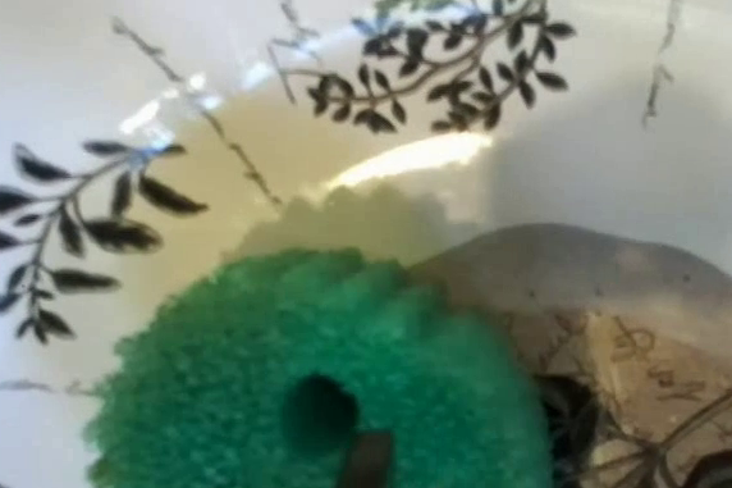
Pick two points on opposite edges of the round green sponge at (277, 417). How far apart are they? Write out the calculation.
Physical size ≈ 9.1 cm
Endpoints: (98, 393), (551, 454)
Apparent size = √((551 - 98)² + (454 - 393)²) = 457 px
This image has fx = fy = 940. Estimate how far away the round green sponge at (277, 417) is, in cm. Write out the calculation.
Distance from the camera = focal length · physical size / apparent size = 940 · 9.1 / 457 = 18.7 cm
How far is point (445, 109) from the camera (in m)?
0.20
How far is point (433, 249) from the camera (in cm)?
20.9
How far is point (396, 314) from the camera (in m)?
0.17
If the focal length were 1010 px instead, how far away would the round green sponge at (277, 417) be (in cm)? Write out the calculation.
Distance from the camera = focal length · physical size / apparent size = 1010 · 9.1 / 457 = 20.1 cm
